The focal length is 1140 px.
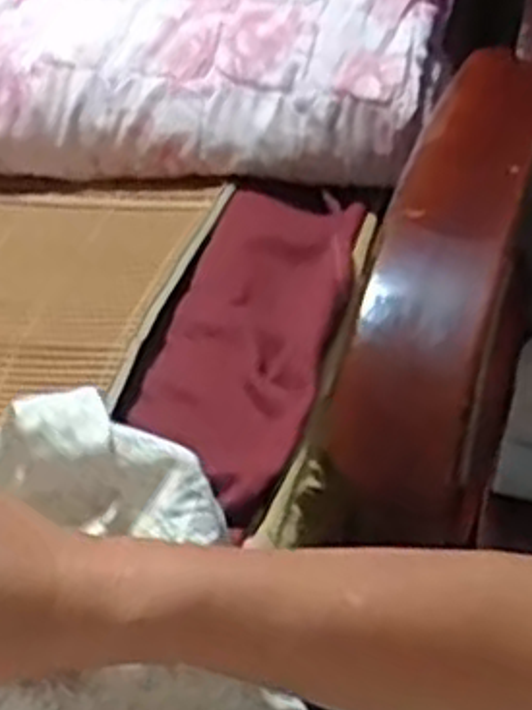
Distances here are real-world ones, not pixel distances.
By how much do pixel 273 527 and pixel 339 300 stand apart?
162 mm

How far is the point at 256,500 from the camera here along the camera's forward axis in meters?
0.642

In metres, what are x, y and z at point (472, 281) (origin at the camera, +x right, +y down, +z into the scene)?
(0.117, -0.040, 0.655)

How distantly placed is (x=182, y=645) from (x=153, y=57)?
1.797 ft

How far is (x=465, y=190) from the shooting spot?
659 millimetres

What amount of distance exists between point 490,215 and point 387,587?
0.920 feet

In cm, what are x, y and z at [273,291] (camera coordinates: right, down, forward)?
(0.5, -4.1, 77.1)

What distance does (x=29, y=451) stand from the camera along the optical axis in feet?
1.661

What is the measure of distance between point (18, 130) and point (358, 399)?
0.402 m

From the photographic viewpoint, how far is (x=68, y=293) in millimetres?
777

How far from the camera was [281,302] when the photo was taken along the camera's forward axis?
75.8 centimetres

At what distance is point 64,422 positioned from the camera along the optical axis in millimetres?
515

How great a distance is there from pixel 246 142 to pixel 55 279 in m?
0.169

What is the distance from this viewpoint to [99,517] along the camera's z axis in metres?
0.507

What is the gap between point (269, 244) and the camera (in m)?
0.802

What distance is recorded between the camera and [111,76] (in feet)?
2.778

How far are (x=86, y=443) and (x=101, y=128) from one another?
39.6 cm

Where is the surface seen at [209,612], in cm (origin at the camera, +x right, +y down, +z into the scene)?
(-2.0, 9.4, 40.7)
